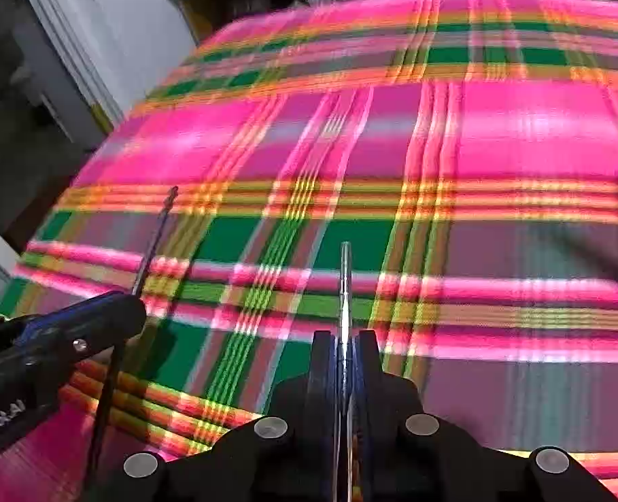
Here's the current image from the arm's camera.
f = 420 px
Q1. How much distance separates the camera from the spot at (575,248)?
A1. Its depth is about 17 centimetres.

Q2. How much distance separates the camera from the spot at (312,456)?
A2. Its depth is about 7 centimetres.

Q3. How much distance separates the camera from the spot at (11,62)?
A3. Its depth is about 213 centimetres.

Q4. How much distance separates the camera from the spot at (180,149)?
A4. Its depth is about 33 centimetres.

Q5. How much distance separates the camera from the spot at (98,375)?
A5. Its depth is about 21 centimetres.

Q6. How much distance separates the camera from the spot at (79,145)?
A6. Its depth is about 198 centimetres.

